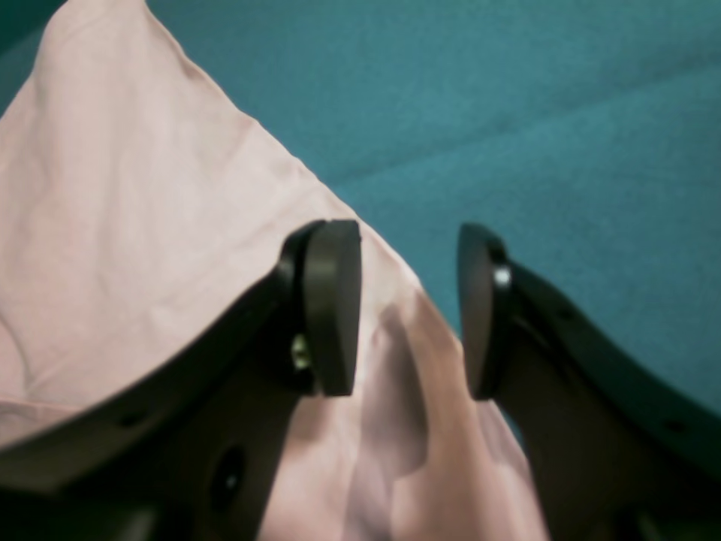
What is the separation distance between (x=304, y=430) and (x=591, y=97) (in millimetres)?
154

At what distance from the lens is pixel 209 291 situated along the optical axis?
19.1cm

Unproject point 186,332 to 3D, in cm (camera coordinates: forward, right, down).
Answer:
(18.9, -7.5, 2.7)

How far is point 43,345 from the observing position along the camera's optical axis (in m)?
0.213

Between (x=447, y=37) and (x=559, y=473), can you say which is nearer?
(x=559, y=473)

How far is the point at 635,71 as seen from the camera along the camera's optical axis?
0.422 ft

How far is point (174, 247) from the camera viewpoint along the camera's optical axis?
0.658ft

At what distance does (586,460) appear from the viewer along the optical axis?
0.062 m

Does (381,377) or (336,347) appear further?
(381,377)

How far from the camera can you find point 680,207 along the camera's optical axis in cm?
11.6

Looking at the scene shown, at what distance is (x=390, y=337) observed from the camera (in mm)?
148

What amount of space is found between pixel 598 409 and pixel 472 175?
113 millimetres

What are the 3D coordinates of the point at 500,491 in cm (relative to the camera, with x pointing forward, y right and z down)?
(12.0, 4.2, 6.7)

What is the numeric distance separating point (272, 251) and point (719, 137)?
0.548ft

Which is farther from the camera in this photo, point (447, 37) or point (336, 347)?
point (447, 37)

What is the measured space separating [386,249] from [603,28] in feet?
0.360

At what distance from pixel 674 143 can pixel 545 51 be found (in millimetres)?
57

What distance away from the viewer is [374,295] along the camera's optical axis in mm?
154

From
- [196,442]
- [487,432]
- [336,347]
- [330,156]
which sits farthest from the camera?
[330,156]

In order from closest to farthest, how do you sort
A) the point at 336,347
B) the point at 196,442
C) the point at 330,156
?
the point at 196,442 → the point at 336,347 → the point at 330,156

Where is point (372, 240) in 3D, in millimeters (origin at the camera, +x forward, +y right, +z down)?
(159, 5, -11)

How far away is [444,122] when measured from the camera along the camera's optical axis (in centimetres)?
16.2
